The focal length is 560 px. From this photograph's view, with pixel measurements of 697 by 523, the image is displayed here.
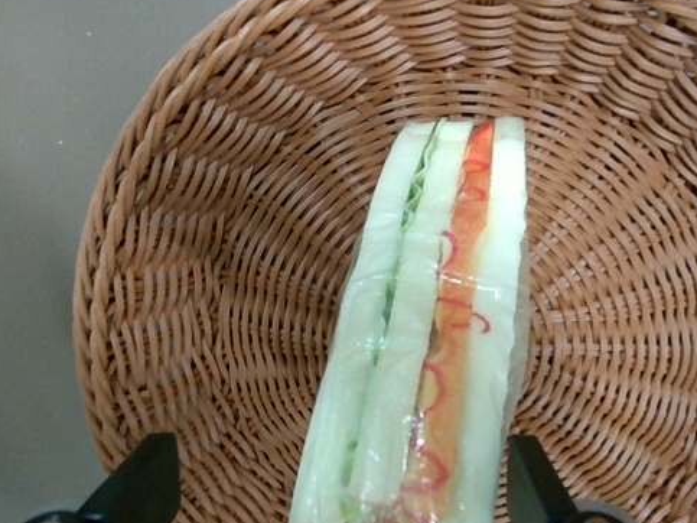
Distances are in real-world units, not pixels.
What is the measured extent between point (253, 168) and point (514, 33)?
0.115 m

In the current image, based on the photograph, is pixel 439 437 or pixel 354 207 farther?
pixel 354 207

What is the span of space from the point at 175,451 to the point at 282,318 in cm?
10.2

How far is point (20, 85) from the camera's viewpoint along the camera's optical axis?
0.874 feet

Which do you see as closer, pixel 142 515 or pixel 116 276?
pixel 142 515

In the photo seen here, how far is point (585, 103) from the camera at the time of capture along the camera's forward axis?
21.2cm

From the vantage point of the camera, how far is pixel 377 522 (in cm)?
12.6

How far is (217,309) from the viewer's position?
252mm

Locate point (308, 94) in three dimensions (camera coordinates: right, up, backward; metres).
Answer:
(-0.016, 0.065, -0.221)

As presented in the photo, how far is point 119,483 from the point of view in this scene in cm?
12.4

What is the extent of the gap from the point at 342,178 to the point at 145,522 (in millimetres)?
145

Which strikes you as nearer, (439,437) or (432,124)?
(439,437)

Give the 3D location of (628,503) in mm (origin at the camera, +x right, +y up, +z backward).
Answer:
(121, -105, -233)

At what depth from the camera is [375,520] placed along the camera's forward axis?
12.6 centimetres

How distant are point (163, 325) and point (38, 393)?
0.103 m

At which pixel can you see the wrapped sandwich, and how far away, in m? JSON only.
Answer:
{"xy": [423, 357], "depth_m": 0.145}

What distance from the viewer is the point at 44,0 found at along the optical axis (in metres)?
0.258

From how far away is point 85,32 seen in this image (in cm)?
25.7
